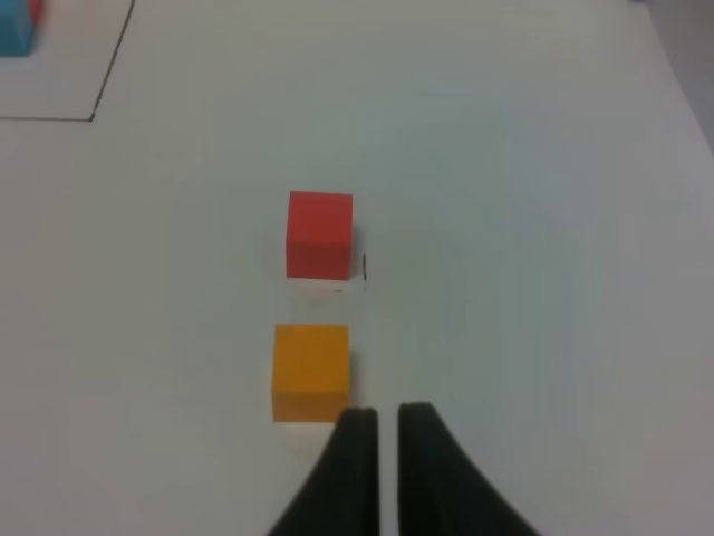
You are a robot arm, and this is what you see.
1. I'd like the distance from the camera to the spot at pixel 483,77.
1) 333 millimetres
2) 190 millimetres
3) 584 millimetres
3
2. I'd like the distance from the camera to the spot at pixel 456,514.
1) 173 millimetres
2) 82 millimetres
2
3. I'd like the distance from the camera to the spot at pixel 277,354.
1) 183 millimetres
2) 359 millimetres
2
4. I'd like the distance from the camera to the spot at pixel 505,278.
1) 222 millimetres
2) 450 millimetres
2
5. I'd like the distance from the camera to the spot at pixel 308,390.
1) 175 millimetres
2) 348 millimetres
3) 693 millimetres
2
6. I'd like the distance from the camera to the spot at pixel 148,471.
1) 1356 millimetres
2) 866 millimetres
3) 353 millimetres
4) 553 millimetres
3
